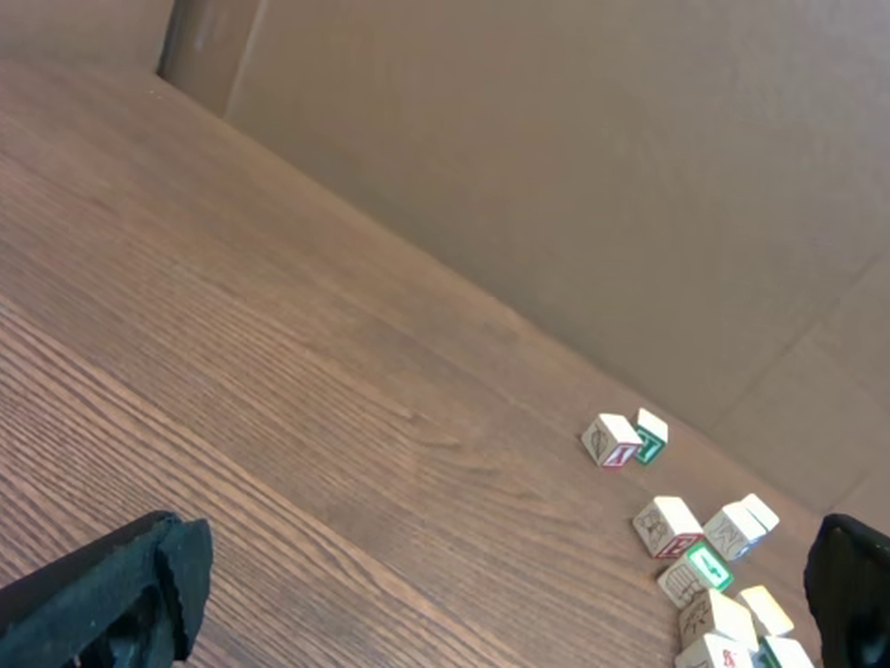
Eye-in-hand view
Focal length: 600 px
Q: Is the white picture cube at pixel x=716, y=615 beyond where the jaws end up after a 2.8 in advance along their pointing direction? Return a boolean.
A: true
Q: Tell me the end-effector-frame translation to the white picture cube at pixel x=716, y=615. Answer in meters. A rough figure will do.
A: right by 0.13 m / down by 0.23 m / forward by 0.17 m
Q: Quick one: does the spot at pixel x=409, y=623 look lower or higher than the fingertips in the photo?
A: lower
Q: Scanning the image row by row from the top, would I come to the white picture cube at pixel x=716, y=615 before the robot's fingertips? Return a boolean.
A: false
